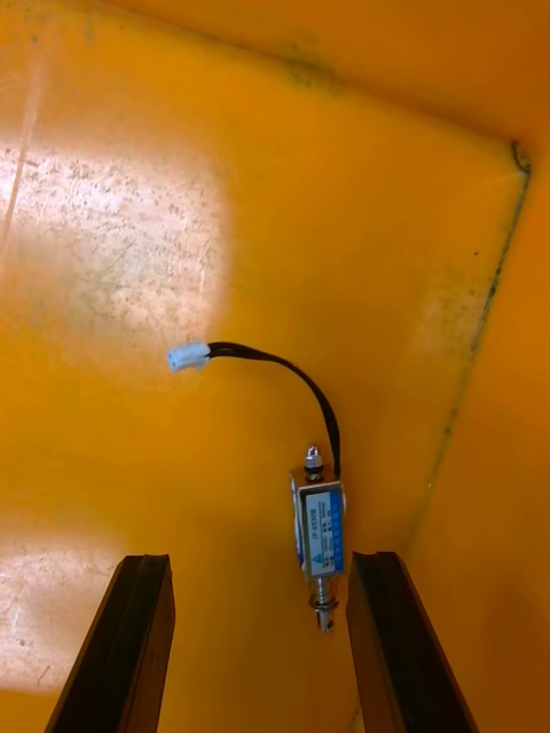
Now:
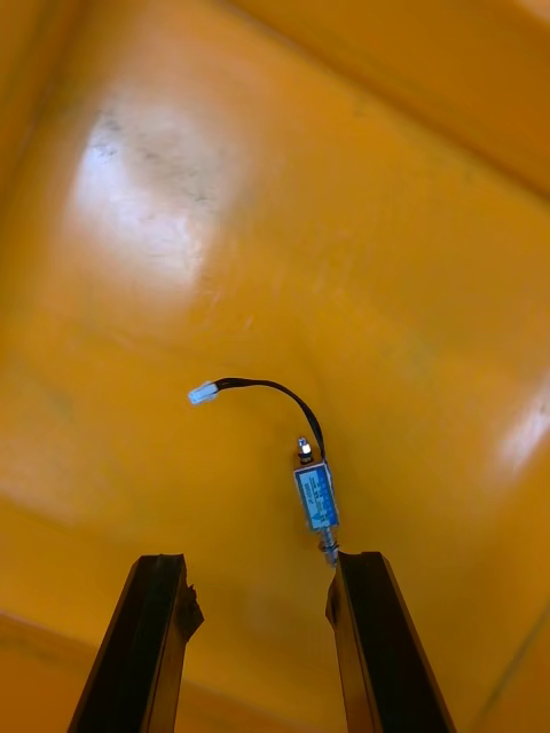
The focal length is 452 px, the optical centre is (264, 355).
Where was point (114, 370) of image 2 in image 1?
out of view
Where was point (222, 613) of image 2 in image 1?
out of view
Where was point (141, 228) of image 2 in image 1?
out of view
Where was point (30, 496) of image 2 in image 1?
out of view
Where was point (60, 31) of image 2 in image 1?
out of view
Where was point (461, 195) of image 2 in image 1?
[87, 62]
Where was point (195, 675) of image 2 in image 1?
out of view
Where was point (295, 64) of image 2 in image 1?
out of view
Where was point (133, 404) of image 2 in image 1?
out of view
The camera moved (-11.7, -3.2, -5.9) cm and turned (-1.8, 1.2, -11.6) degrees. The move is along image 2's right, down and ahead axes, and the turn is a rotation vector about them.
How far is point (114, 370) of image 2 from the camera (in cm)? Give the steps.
In image 1: out of view, so can't triangulate
Depth ~ 18.4 cm
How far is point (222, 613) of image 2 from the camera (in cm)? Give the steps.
In image 1: out of view, so can't triangulate
Depth ~ 20.3 cm
